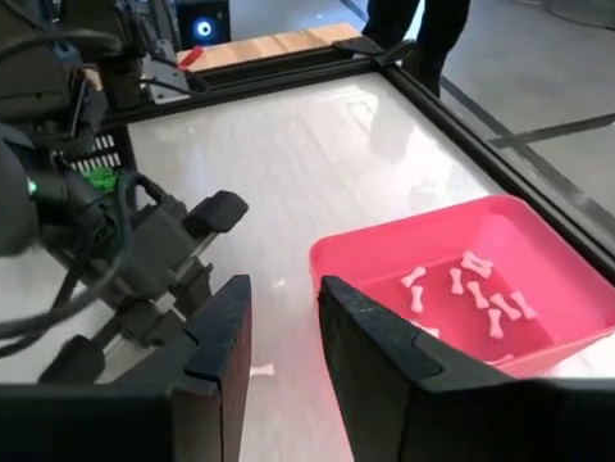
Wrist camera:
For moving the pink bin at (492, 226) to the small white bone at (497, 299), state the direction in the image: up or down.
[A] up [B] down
B
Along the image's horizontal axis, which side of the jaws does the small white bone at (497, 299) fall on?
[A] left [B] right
B
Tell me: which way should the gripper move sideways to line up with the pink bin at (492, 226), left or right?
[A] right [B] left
A
